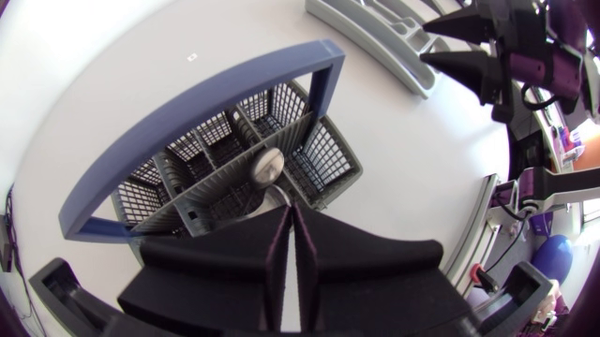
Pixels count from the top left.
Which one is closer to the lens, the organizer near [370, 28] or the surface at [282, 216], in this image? the surface at [282, 216]
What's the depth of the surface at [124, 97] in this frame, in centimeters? 31 cm
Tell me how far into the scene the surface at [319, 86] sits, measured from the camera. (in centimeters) 15 cm
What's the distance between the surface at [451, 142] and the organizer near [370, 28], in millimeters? 306 mm
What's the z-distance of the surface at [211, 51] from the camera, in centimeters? 36 cm
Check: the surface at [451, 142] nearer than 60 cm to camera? yes
